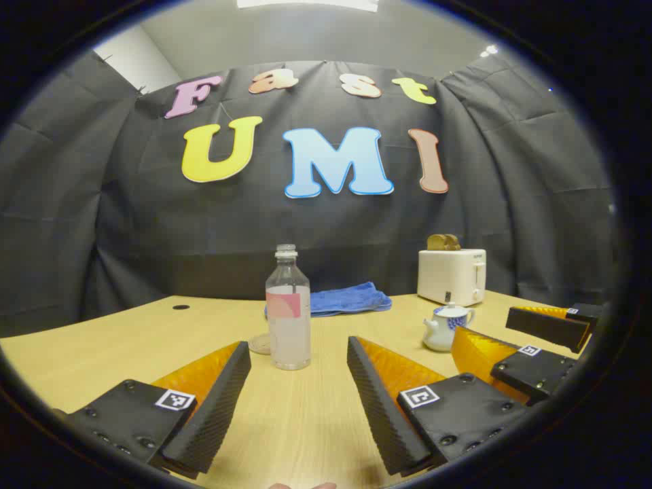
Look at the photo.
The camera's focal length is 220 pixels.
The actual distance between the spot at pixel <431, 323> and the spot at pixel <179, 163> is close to 98.5 cm.
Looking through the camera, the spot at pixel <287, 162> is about 71.6 cm away.
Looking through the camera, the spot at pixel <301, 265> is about 71.3 cm away.
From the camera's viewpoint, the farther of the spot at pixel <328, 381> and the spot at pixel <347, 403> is the spot at pixel <328, 381>.
